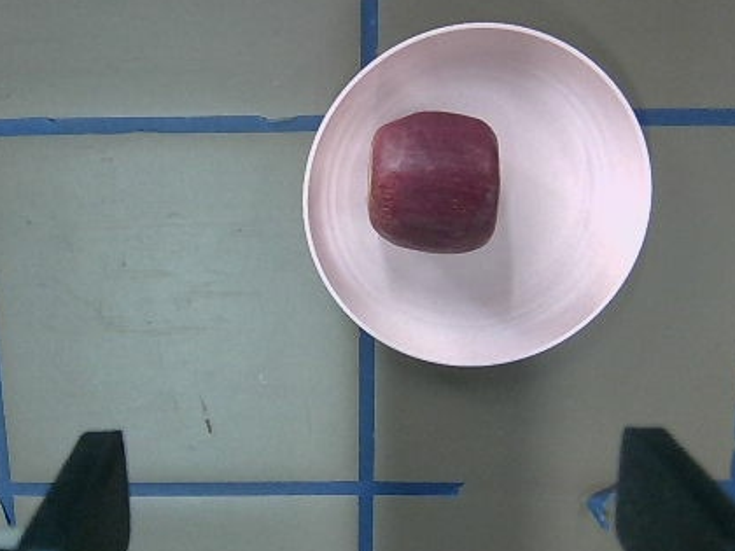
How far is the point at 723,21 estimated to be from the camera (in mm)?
479

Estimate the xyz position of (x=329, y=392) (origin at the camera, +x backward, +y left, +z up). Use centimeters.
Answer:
(-52.4, 2.4, -7.5)

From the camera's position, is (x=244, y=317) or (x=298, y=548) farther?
(x=298, y=548)

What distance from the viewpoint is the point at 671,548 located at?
12.8 cm

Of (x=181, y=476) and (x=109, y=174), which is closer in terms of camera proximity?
(x=109, y=174)

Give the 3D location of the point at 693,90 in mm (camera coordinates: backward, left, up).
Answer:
(-487, -189, 108)

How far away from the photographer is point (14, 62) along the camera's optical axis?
0.466 metres

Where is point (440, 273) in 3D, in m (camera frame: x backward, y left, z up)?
(-0.503, -0.044, 0.001)

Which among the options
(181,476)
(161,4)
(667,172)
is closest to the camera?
(161,4)

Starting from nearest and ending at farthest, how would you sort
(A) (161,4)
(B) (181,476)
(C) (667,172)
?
(A) (161,4) → (C) (667,172) → (B) (181,476)

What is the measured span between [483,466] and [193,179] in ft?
0.856

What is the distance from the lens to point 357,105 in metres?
0.463

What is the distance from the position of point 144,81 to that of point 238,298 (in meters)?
0.143

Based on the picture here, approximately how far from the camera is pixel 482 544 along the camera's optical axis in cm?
55.4

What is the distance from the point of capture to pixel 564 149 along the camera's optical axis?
19.18 inches

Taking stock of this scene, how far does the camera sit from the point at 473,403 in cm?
53.0

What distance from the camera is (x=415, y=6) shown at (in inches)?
18.49

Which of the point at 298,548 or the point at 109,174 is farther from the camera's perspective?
the point at 298,548

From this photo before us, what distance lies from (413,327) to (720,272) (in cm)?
19.0

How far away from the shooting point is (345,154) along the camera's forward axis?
1.557 feet

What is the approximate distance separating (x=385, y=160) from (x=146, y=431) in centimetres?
24.5

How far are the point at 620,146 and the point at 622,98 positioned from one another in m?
0.029

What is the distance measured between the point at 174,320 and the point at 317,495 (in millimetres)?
149
